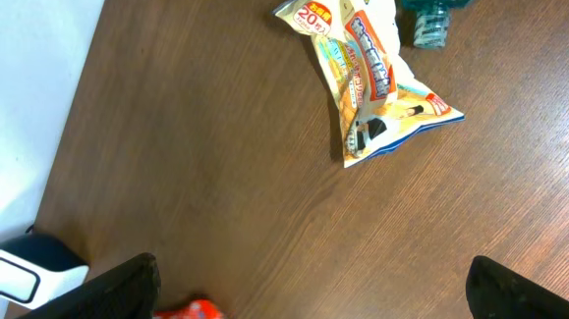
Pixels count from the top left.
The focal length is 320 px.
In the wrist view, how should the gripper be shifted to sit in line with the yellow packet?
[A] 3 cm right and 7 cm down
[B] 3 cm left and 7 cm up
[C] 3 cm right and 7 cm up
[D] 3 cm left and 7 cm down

[C]

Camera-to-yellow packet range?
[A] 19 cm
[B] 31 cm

[B]

